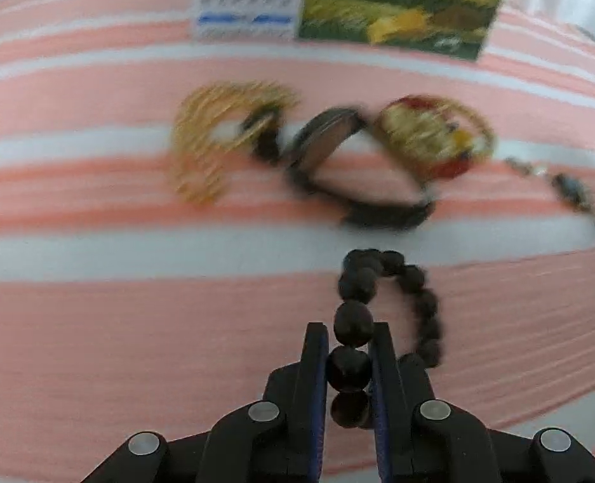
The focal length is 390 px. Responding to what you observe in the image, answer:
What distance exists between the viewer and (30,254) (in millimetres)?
153

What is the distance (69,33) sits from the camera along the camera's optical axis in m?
0.284

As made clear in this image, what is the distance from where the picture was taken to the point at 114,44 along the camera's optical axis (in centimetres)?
27.2

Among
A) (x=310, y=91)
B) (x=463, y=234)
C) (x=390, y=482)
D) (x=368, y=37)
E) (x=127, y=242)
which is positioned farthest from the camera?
(x=368, y=37)

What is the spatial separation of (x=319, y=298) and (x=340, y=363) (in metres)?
0.055

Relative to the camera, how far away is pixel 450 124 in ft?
0.766

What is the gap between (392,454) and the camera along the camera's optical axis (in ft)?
0.217

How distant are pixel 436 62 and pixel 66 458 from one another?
0.378m

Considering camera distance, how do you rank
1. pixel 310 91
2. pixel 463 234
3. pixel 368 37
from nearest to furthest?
pixel 463 234
pixel 310 91
pixel 368 37

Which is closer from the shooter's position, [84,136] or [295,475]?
[295,475]

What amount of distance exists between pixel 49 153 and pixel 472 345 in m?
0.243

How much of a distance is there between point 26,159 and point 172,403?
0.545ft

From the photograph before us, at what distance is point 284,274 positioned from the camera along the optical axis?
0.166m

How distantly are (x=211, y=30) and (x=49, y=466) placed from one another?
0.303 metres

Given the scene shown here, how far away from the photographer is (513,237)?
7.68 inches

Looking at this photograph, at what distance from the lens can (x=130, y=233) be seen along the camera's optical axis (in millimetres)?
168

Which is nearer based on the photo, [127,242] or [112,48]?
[127,242]

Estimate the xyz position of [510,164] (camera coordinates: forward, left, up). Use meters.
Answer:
(0.236, -0.144, 0.053)

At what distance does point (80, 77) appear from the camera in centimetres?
24.0

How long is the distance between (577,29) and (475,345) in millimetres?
854

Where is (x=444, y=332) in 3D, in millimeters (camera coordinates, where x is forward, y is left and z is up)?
(156, -62, -39)

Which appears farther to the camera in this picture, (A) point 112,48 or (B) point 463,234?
(A) point 112,48

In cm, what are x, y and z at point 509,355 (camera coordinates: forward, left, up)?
(15.1, -9.3, -5.1)
